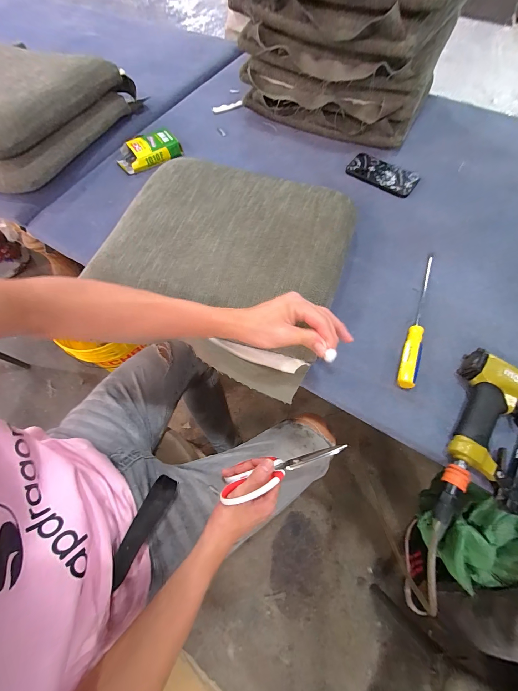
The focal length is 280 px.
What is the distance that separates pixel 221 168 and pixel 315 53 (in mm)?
325

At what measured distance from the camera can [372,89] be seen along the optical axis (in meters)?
0.617

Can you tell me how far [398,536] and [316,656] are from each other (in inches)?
17.88

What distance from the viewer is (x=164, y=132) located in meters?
0.706

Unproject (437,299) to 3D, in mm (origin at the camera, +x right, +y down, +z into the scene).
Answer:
(338, -88, 528)

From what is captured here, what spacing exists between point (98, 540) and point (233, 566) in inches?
33.80

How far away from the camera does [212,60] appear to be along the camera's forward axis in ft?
3.059

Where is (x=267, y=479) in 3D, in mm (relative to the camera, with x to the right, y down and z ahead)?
(12, 187, 390)

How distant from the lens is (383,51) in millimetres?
540

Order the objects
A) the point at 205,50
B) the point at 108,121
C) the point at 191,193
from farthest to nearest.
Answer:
the point at 205,50 > the point at 108,121 > the point at 191,193

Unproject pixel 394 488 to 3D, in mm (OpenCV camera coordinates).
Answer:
(533, 564, 1099)

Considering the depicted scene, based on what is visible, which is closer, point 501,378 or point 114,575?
point 114,575

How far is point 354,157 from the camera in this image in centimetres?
70.5

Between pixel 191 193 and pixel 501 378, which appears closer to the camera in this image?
pixel 501 378

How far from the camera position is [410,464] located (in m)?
1.108

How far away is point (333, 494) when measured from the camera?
3.569 feet

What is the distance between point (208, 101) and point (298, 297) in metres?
0.844

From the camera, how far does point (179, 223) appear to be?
1.706 feet

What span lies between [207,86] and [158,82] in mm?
190

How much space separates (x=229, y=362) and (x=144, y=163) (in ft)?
1.886

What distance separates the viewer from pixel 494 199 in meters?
0.642

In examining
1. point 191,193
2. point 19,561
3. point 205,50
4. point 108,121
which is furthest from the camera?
point 205,50

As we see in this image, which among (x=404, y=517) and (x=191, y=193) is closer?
(x=191, y=193)
